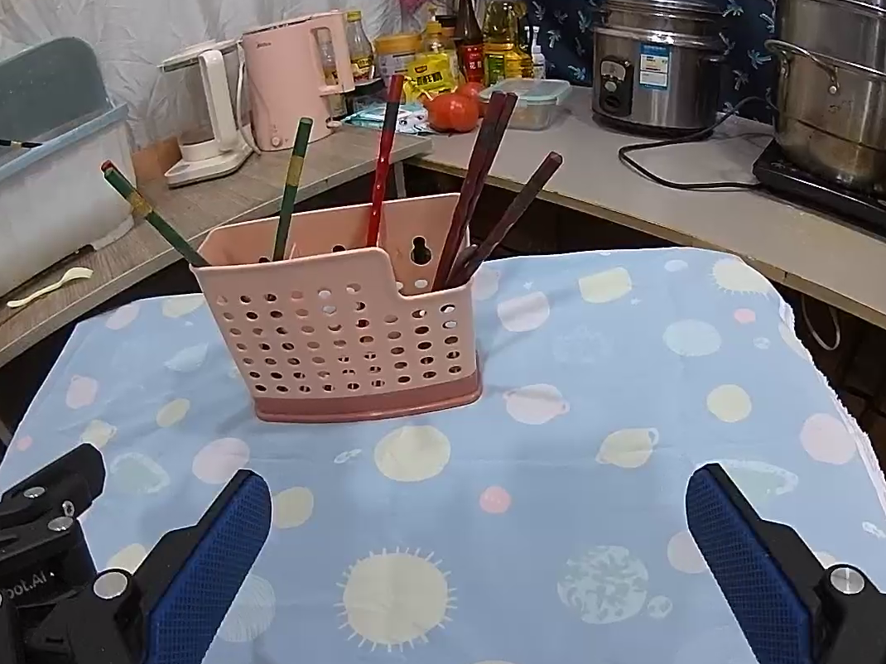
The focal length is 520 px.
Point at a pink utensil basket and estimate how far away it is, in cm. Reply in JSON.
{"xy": [341, 330], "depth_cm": 33.4}
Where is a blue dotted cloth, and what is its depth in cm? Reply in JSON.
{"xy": [479, 637], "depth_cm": 24.6}
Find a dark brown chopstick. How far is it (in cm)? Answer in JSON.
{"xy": [474, 256], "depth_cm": 31.4}
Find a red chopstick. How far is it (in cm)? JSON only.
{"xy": [387, 140], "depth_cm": 32.6}
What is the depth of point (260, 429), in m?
0.378
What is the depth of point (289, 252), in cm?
35.6
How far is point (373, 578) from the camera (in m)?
0.279
